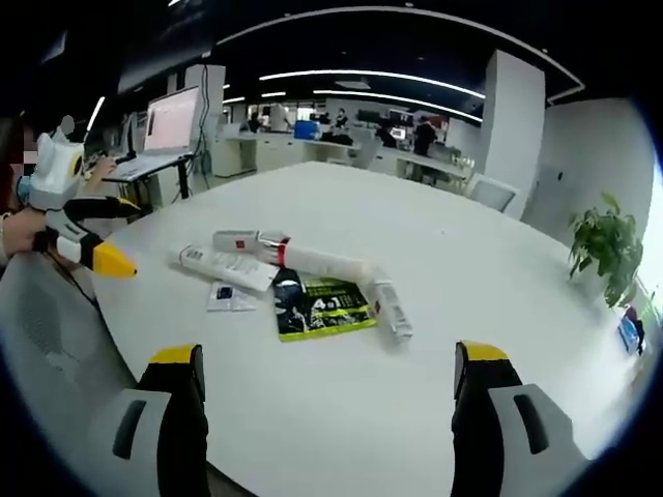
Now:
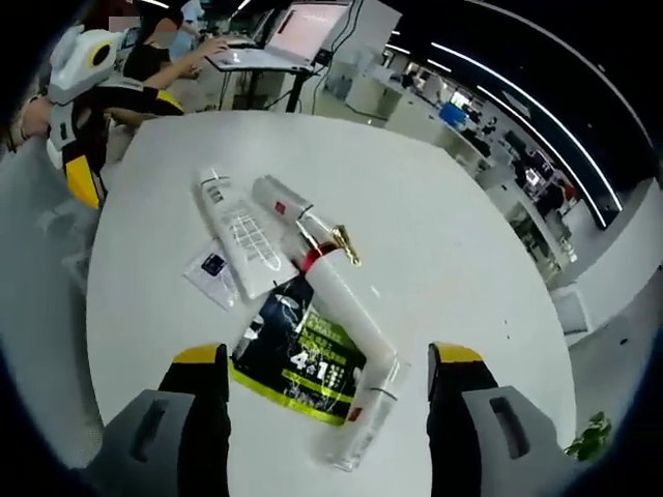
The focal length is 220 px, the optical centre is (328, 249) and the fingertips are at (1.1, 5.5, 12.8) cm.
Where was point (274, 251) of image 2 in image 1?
[257, 262]
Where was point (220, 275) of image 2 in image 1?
[234, 295]
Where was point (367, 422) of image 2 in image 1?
[385, 302]
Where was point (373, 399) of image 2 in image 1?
[377, 290]
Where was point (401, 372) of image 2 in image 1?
[379, 269]
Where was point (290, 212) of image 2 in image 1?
[249, 241]
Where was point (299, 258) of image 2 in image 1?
[274, 259]
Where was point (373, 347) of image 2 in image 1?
[352, 269]
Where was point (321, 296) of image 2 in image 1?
[301, 269]
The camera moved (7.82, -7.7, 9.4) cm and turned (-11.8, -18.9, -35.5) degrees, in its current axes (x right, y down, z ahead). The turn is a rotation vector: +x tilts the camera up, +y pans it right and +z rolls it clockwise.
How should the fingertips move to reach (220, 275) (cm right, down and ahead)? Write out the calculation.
In image 1: (234, 295)
Lens distortion: small
Corrected for the turn = (234, 295) rotated by (11.8, 18.9, 35.5) degrees = (313, 213)
Disparity in x = 313 - 220 = 93 px
Pixels from centre = 313 - 328 = -15 px
Depth = (focal length * move right - pixels from centre * move ahead) / disparity = (220 * 7.82 - (-15) * 9.4) / 93 = (1720.4 - (-141)) / 93 = 1861.4 / 93 = 20.0 cm
Right of the camera ~ -10.8 cm
Down from the camera ~ 2.7 cm
From the fingertips = (right, down, depth) - fingertips = (-10.8, 2.7, 20.0) - (1.1, 5.5, 12.8) = (-11.9, -2.8, 7.2) cm
Between the fingers? no
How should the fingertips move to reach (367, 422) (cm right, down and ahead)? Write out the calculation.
In image 1: (385, 302)
Lens distortion: too large to triangulate
Estimated depth ~ 13.9 cm
Right of the camera ~ 3.3 cm
Down from the camera ~ 14.6 cm
From the fingertips = (right, down, depth) - fingertips = (3.3, 14.6, 13.9) - (1.1, 5.5, 12.8) = (2.2, 9.1, 1.1) cm
Between the fingers? no
